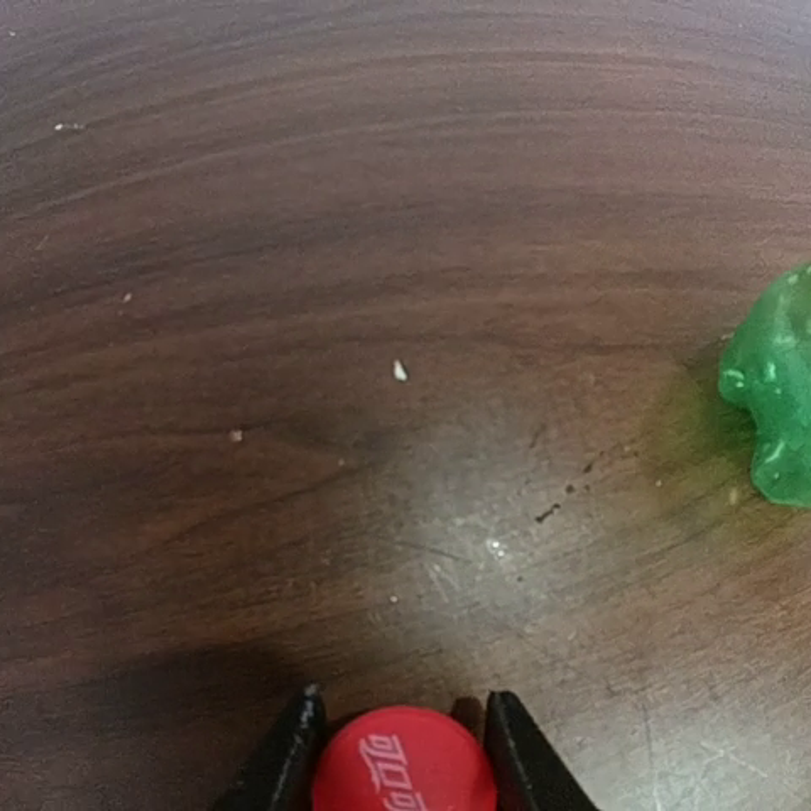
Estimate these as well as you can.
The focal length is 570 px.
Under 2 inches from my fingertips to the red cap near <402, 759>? Yes.
